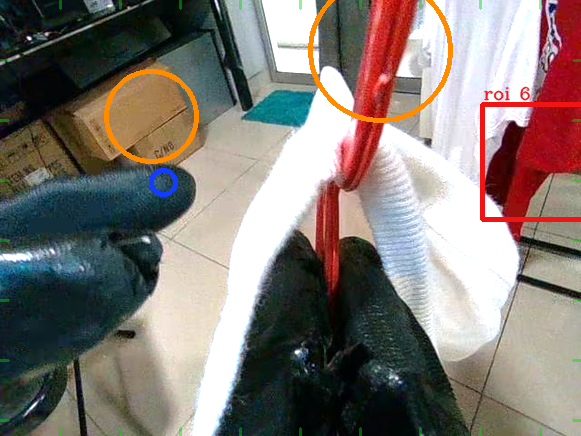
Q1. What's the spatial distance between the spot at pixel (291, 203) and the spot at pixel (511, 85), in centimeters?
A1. 69.0 cm

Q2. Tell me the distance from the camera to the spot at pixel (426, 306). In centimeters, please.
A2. 9.7 cm

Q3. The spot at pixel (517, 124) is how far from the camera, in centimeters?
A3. 69.4 cm

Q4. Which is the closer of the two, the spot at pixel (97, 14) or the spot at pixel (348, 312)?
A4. the spot at pixel (348, 312)

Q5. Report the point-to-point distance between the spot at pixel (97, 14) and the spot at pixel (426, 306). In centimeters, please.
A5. 168.9 cm

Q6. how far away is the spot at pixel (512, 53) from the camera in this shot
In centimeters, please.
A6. 58.1 cm

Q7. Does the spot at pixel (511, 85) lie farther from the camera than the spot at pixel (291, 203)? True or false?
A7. true

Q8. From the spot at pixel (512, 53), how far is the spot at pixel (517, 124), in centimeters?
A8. 16.3 cm

